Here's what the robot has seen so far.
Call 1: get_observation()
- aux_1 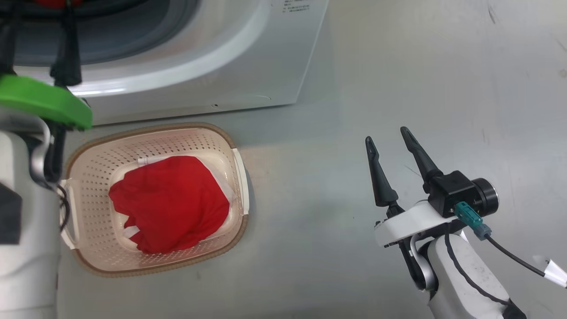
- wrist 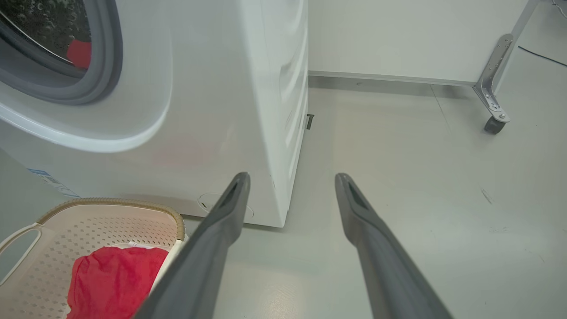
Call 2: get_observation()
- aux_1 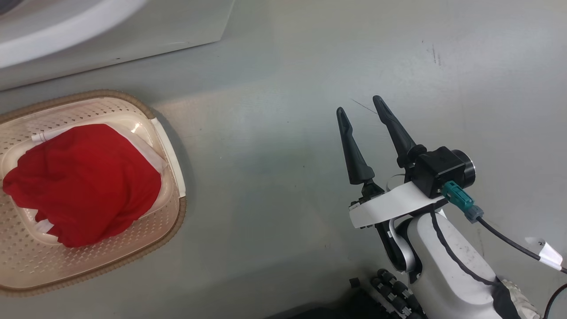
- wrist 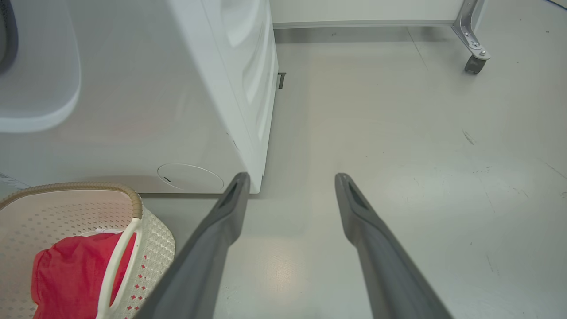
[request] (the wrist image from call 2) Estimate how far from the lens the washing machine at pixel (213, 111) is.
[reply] approx. 23.0 cm
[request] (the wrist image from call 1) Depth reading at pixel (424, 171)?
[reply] approx. 53.2 cm
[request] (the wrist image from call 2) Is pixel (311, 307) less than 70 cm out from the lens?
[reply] yes
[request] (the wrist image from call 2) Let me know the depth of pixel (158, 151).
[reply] approx. 29.5 cm
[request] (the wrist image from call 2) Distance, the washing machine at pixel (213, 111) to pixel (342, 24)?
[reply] approx. 62.8 cm
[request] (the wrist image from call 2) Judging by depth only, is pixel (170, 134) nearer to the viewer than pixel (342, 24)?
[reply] yes
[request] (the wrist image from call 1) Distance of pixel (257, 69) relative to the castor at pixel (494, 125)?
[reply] approx. 73.4 cm
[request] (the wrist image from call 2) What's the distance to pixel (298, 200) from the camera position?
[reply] approx. 41.0 cm
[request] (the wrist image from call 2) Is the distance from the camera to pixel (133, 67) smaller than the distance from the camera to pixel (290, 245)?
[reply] yes
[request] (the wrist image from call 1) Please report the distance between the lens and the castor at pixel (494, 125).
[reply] approx. 59.0 cm
